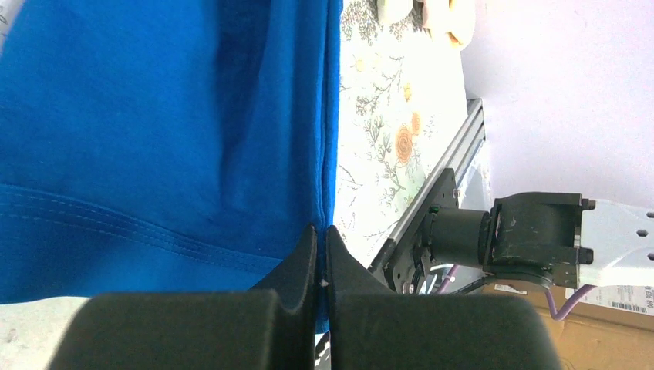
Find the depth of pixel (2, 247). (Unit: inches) roughly 4 in
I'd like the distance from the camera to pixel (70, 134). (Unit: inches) roughly 4 in
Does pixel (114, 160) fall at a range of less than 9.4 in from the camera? yes
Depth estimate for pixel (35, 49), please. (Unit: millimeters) roughly 100 mm
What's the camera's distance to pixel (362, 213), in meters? roughly 0.28 m
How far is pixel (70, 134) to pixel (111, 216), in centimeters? roughly 3 cm
